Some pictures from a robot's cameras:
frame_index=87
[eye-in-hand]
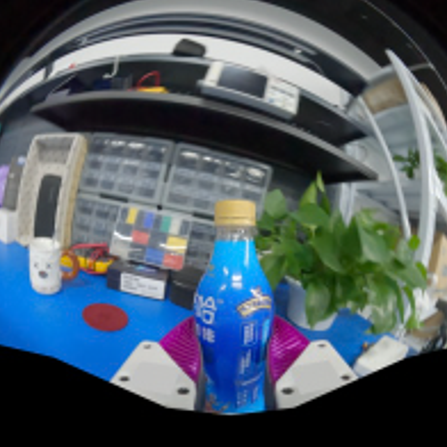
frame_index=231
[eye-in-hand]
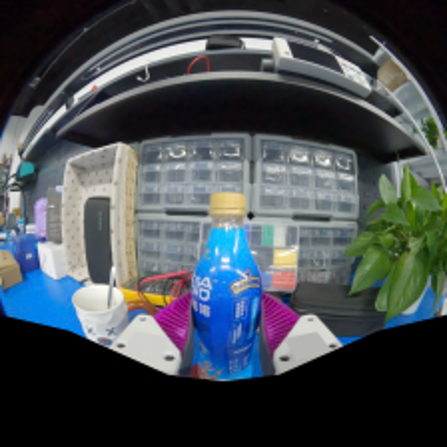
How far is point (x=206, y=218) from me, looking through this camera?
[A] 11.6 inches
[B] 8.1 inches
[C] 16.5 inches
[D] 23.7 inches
C
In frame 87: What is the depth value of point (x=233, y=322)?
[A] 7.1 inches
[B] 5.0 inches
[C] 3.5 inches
C
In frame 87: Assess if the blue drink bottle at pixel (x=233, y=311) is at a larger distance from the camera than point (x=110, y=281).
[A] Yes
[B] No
B
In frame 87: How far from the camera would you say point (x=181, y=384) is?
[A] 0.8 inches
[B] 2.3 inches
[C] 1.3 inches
B
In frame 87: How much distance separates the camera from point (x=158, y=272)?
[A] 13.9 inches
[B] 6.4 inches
A
